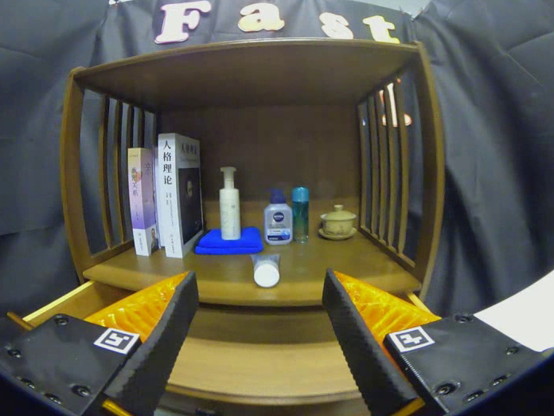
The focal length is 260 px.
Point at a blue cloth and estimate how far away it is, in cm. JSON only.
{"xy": [210, 245], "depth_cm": 49.1}
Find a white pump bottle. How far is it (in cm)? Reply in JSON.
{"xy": [228, 193], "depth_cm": 55.1}
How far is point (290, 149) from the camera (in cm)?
64.2
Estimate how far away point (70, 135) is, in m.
0.328
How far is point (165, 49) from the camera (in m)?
1.054
